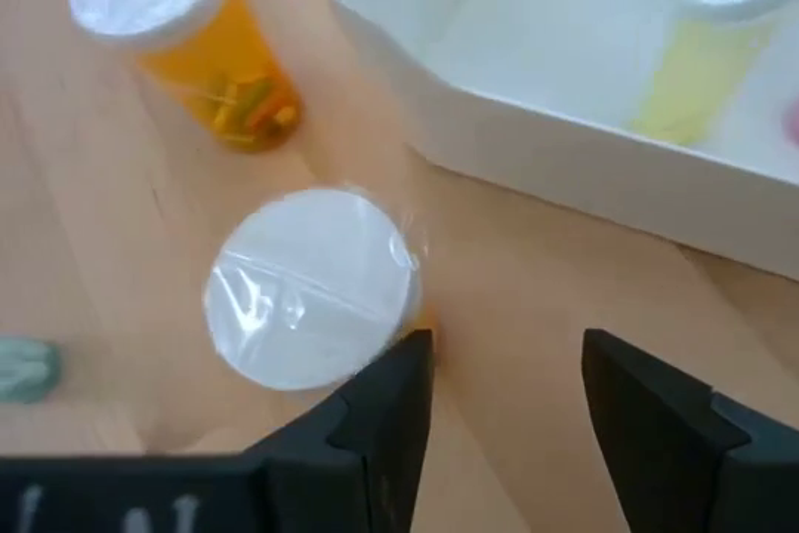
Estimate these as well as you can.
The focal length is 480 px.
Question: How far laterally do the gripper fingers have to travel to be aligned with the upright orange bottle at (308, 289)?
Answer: Left: 4.5 centimeters.

